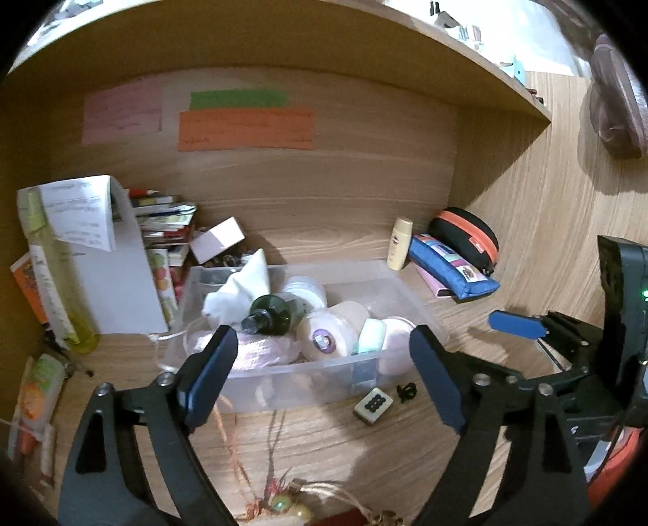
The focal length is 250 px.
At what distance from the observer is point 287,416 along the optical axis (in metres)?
0.204

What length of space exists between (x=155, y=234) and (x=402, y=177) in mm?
415

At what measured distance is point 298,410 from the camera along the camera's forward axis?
0.211 meters

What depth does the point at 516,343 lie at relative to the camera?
29.4 centimetres

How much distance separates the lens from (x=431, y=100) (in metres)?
0.374

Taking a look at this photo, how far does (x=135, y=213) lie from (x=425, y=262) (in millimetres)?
458

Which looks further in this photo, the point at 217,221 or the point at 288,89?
the point at 217,221

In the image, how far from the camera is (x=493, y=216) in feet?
1.273

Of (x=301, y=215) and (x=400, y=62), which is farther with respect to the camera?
(x=301, y=215)

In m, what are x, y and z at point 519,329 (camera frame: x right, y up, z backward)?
(0.173, -0.060, -0.164)

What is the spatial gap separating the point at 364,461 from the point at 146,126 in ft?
1.568

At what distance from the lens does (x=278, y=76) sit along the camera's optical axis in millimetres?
286

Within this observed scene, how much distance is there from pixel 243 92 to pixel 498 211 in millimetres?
474

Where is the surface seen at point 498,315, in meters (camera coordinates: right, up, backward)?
(0.158, -0.049, -0.182)

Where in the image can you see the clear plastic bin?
[421,312]

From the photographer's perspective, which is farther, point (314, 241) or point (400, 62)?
point (314, 241)

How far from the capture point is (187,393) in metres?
0.062

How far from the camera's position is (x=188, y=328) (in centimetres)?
18.7
